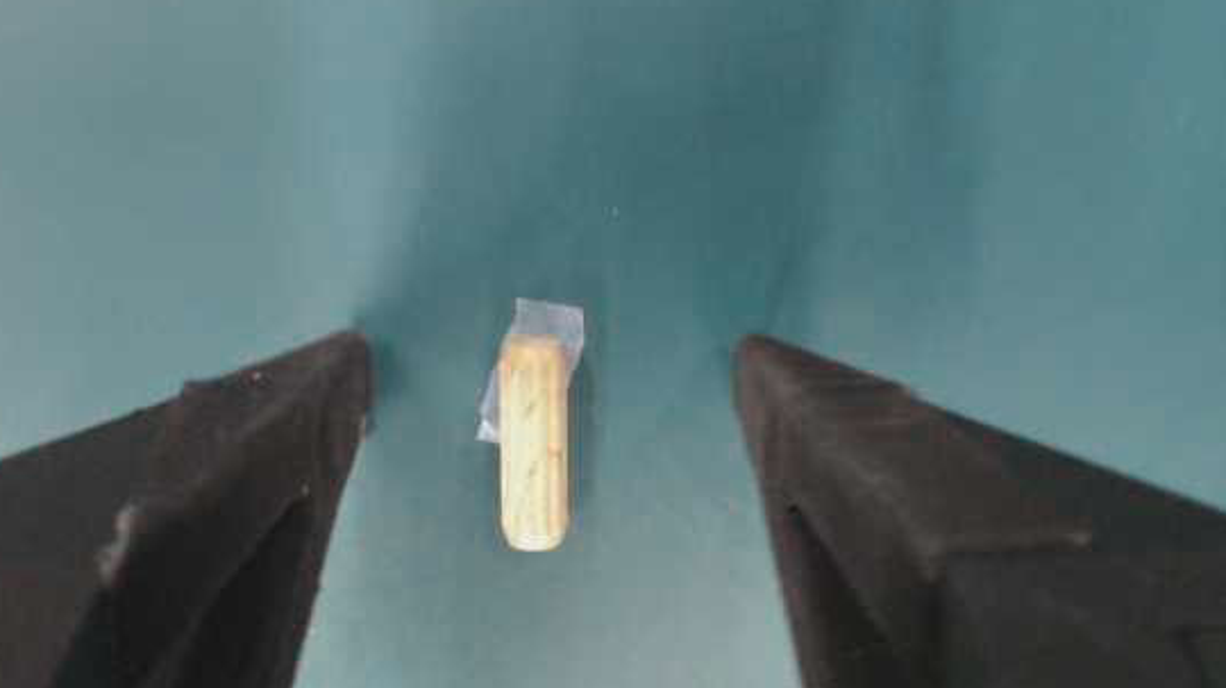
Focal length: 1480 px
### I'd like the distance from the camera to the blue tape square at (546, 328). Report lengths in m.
0.180 meters.

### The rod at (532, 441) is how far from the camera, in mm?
178 millimeters.

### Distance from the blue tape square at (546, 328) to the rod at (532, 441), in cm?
1.4 centimeters.

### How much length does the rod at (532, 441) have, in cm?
2.6 centimeters.

